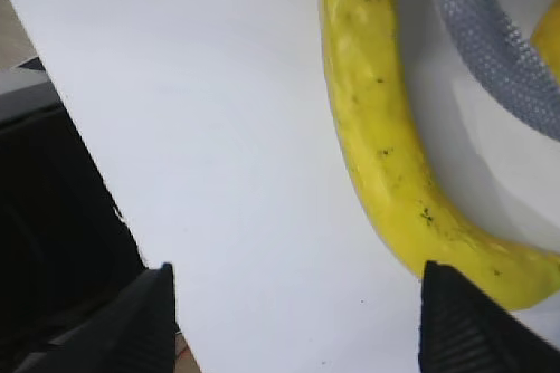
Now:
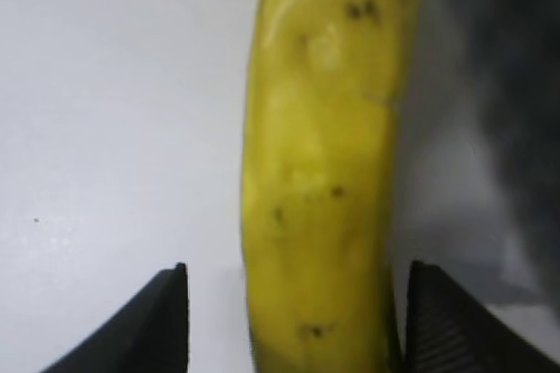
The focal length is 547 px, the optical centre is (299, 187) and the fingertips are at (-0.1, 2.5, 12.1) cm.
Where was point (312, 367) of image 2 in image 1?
[387, 172]
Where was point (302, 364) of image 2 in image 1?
[382, 171]
